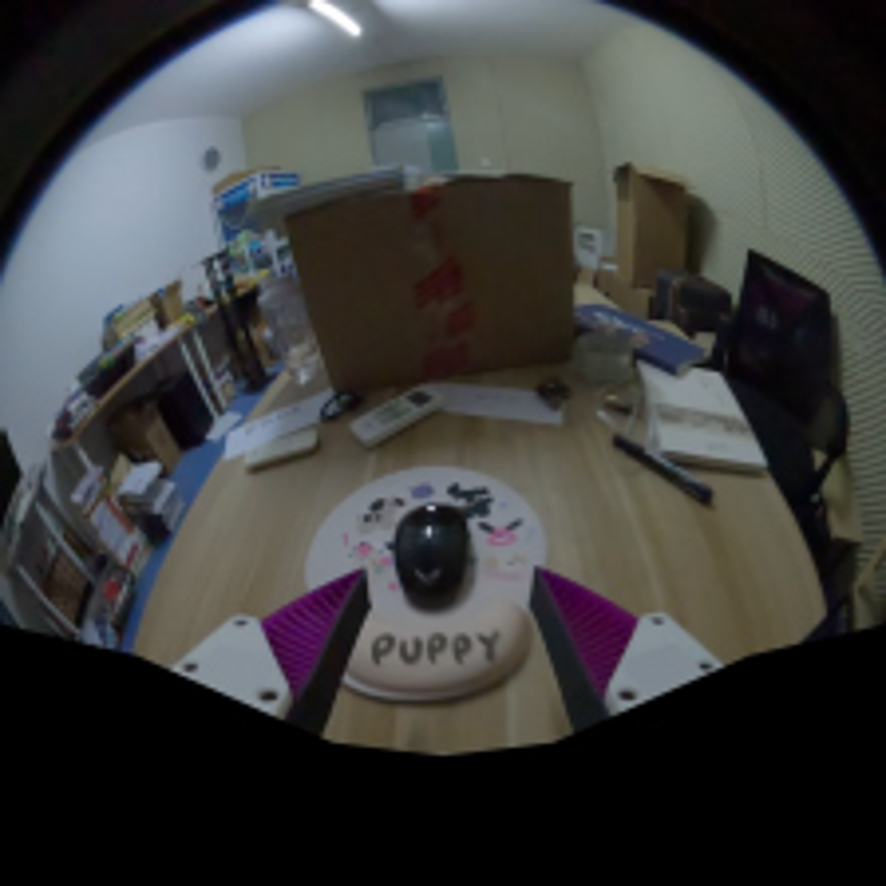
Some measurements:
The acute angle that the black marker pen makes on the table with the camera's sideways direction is 55 deg.
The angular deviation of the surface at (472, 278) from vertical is 0 deg.
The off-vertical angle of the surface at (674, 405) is 89 deg.
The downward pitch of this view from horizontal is 39 deg.
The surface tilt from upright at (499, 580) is 89 deg.
